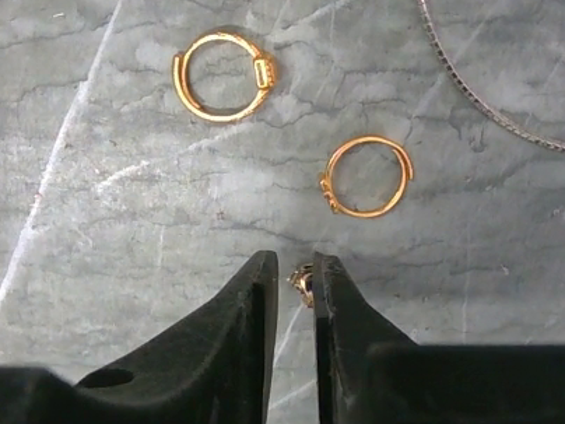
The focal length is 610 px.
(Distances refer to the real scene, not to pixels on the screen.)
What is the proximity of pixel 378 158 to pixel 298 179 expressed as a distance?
2.1 centimetres

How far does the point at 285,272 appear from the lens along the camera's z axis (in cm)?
16.7

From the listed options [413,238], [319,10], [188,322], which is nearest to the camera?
[188,322]

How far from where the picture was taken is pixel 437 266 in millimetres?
164

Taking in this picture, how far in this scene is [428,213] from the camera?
0.518 feet

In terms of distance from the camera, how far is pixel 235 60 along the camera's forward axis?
0.145 meters

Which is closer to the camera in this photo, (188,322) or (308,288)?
(188,322)

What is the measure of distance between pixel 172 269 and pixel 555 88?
11.0 cm

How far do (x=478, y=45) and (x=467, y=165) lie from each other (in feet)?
0.099

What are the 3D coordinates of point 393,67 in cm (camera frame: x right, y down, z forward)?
(2.7, -3.5, 14.4)

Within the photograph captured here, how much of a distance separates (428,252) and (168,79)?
8.1 cm

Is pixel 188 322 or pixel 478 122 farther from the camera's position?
pixel 478 122

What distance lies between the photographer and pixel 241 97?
5.84 inches

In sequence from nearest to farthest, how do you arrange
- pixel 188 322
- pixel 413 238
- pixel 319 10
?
pixel 188 322 < pixel 319 10 < pixel 413 238

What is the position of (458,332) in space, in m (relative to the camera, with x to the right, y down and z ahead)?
(0.050, 0.034, 0.172)

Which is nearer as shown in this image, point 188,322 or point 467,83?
point 188,322

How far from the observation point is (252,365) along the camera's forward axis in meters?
0.109

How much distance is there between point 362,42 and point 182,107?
0.152ft

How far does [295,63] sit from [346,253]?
0.053 metres

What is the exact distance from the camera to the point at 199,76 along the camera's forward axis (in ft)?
0.481

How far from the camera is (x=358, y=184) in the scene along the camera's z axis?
0.511 ft

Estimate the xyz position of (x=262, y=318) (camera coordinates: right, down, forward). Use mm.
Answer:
(-4, 22, 130)

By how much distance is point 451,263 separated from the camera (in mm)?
164
